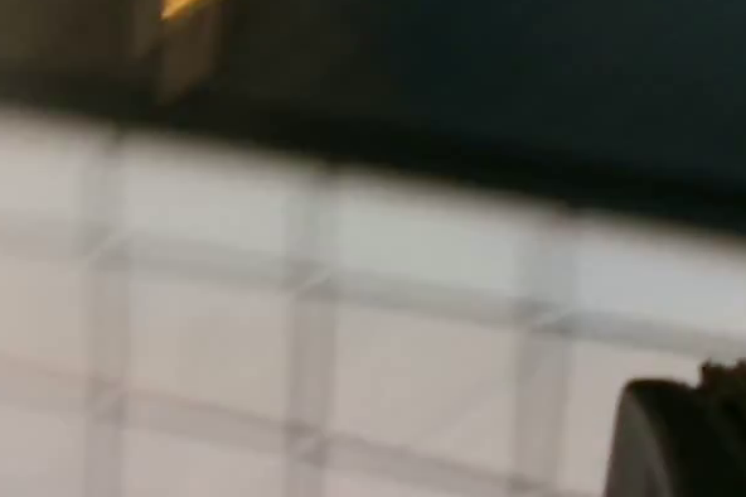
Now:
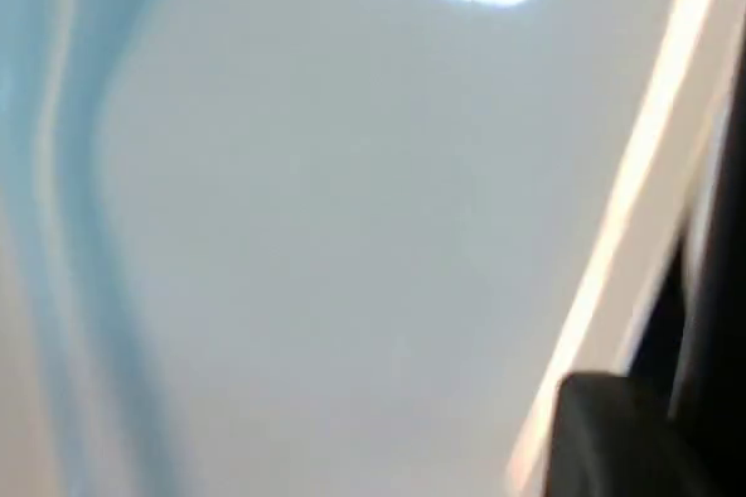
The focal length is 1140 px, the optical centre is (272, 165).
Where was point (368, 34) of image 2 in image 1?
out of view
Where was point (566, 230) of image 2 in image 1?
out of view
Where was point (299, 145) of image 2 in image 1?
out of view
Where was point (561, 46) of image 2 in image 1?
out of view
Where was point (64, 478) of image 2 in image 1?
out of view
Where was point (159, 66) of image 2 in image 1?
out of view
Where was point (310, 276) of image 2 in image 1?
out of view
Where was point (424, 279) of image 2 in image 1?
out of view
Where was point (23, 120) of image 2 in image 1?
out of view
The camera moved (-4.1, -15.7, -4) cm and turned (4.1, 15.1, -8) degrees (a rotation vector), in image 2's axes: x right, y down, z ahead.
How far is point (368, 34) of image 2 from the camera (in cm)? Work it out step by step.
In image 1: out of view, so can't triangulate
Depth ≈ 26.9 cm
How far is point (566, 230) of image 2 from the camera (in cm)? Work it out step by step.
In image 1: out of view, so can't triangulate
Depth ≈ 26.9 cm
